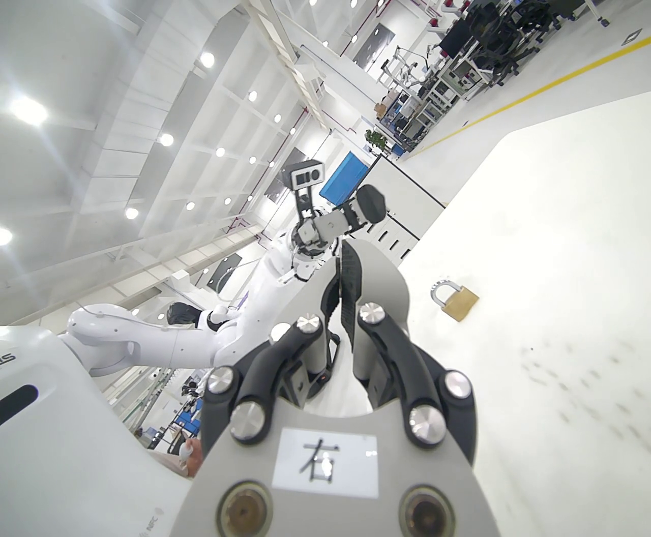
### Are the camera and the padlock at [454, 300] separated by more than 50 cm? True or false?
False

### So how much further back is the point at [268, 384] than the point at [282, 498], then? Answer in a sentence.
The point at [268, 384] is more remote from the camera than the point at [282, 498] by 2 cm.

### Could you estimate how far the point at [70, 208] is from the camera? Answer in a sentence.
Measured from the camera, the point at [70, 208] is 254 cm away.

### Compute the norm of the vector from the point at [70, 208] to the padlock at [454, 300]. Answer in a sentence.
The distance of the point at [70, 208] from the padlock at [454, 300] is about 387 cm.

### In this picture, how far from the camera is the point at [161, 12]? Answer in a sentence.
The point at [161, 12] lies at roughly 203 cm from the camera.

